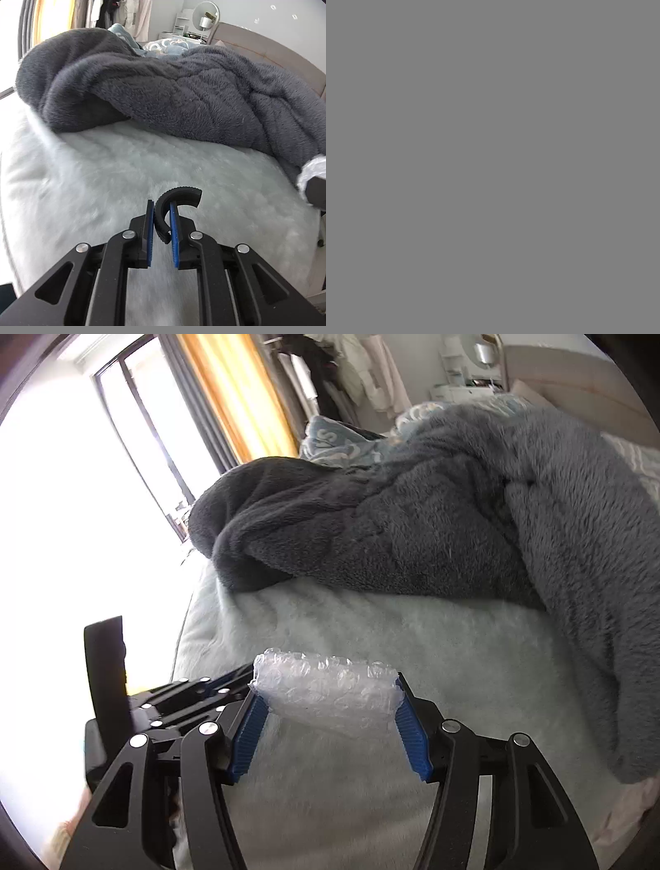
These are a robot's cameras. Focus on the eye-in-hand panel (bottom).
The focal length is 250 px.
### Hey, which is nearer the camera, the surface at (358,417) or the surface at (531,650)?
The surface at (531,650) sits closer.

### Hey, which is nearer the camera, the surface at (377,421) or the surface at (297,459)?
The surface at (297,459) sits closer.

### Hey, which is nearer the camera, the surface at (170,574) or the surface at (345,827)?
The surface at (345,827) sits closer.

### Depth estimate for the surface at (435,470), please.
10.1in, roughly.

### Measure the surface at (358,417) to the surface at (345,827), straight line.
Around 86.6in.

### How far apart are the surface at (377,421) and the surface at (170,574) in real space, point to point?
They're about 82.9in apart.

